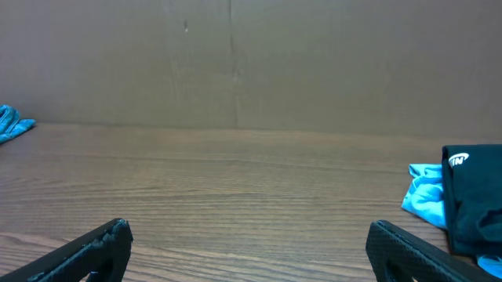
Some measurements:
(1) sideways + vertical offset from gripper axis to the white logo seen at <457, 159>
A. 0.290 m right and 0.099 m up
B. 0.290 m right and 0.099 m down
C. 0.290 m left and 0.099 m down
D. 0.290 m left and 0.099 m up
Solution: B
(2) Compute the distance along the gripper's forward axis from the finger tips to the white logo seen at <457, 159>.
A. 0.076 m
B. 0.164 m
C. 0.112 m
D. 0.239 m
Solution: D
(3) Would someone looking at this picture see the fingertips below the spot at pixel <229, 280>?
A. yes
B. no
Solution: B
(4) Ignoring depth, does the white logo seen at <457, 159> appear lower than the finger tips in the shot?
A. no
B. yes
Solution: A
